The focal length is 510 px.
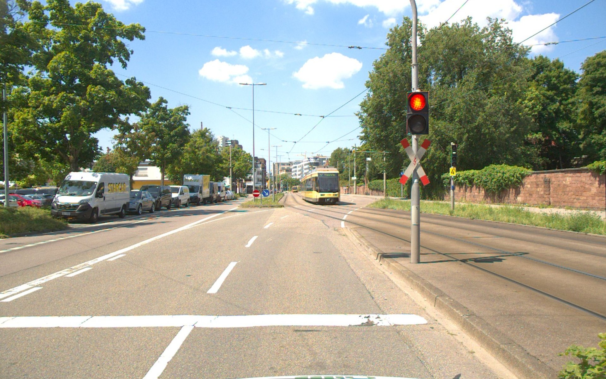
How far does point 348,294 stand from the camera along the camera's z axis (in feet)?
23.8

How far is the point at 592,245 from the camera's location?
11962 mm

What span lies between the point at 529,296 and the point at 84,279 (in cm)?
690

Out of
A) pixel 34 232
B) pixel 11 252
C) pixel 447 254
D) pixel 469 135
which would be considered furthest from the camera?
pixel 469 135

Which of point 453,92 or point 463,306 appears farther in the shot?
point 453,92

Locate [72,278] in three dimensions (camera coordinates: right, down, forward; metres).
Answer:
(-4.04, 1.50, 8.75)

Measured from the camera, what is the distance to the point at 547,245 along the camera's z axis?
12023mm

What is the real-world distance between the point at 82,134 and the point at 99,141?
3.13ft

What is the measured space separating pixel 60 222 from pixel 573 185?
24929mm

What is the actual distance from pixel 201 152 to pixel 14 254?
46.9 m

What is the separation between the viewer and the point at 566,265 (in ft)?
29.5

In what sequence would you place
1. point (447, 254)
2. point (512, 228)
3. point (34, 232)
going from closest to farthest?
point (447, 254), point (512, 228), point (34, 232)

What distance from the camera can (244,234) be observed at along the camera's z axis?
16707mm

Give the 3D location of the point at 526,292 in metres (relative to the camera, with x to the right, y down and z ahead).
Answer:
(2.86, 1.32, 6.66)

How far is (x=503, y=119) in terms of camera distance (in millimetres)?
46867

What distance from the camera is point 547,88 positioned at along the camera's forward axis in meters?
74.8

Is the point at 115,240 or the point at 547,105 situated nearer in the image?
the point at 115,240

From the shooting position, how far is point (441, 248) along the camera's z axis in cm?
1172

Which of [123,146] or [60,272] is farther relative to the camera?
[123,146]

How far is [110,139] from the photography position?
41.1 meters

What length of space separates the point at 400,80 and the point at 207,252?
4129 cm

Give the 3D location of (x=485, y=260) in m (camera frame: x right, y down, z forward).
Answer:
(3.37, 1.33, 9.69)

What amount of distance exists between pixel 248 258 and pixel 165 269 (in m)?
2.02
